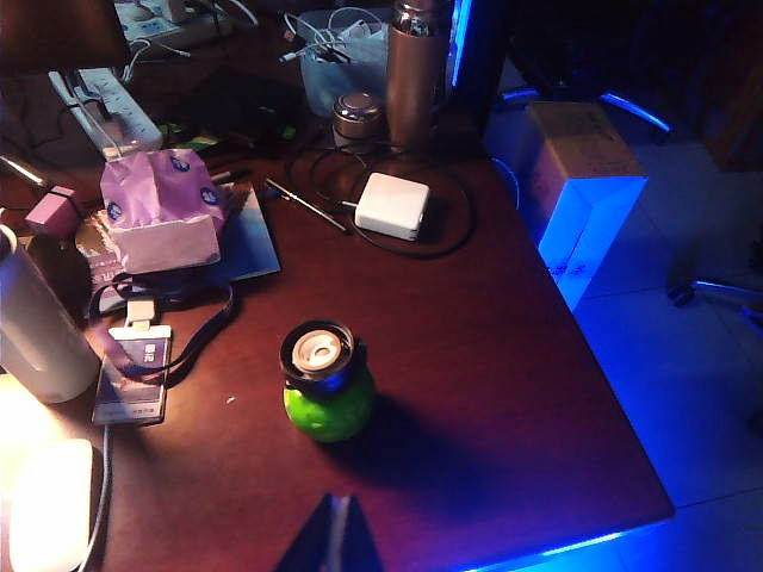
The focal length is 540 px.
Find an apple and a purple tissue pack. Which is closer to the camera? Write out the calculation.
Apple: at (332, 406), depth ≈ 45.6 cm
Purple tissue pack: at (160, 209), depth ≈ 54.5 cm
Comparison: 45.6 < 54.5
Answer: apple
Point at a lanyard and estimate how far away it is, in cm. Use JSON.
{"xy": [131, 375], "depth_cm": 52.7}
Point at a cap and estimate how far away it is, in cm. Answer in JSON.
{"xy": [317, 353], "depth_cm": 43.8}
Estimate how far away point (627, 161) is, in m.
0.744
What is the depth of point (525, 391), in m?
0.553
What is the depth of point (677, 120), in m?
2.189
